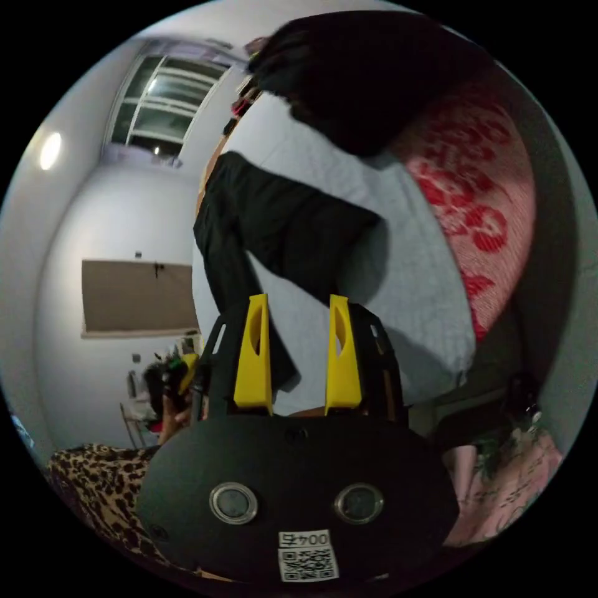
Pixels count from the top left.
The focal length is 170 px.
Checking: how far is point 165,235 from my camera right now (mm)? ~2347 millimetres
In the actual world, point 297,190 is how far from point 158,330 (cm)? ~272.9 centimetres
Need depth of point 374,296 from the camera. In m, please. ~0.208 metres
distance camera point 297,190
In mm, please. ~286 millimetres
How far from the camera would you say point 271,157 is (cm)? ~36.7 centimetres
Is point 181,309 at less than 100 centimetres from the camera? no
